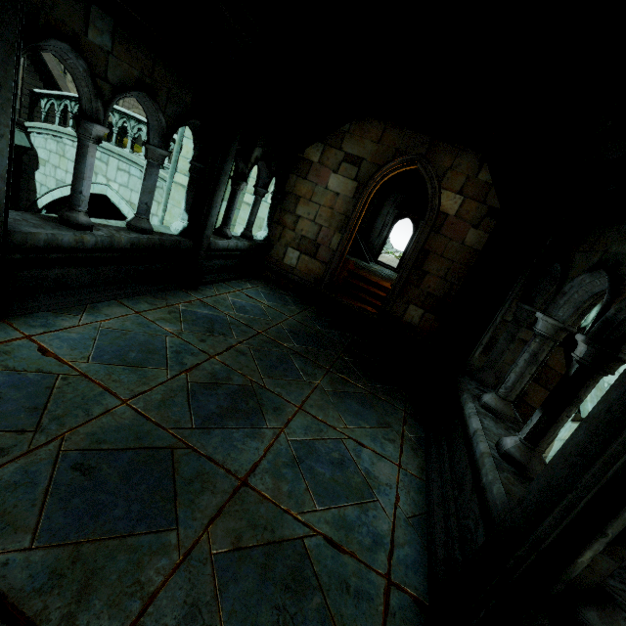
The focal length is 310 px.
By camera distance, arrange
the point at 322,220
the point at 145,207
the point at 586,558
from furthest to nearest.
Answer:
the point at 322,220, the point at 145,207, the point at 586,558

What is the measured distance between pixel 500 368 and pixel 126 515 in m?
4.63

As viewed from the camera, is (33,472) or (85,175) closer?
(33,472)

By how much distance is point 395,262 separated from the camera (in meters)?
23.0

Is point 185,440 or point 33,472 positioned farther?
point 185,440

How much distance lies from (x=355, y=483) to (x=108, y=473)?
2.21 meters

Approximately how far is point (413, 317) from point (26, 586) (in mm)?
7720

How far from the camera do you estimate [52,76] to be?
13867 mm

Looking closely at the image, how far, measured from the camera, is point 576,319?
3.23 meters

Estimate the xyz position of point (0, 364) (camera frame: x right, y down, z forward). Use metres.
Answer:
(-2.85, 0.47, 2.85)

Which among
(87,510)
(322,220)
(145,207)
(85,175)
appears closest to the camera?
(87,510)

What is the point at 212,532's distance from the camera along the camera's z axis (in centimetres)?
225

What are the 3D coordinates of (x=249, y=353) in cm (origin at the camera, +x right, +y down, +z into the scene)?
(-96, 61, 474)

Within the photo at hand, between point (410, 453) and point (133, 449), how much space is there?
3.16 metres

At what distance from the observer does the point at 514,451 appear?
2756mm

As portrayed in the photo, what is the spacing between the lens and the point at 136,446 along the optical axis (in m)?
2.63

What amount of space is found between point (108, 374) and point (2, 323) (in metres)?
1.29

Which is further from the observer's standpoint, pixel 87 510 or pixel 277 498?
pixel 277 498

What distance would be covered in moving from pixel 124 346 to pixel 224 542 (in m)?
2.55

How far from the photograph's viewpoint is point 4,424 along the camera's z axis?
2371 mm

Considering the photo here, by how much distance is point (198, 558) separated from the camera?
2.06 m

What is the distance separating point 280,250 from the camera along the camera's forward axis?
8891mm

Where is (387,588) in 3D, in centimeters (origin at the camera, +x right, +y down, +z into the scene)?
(57, 208, 237)
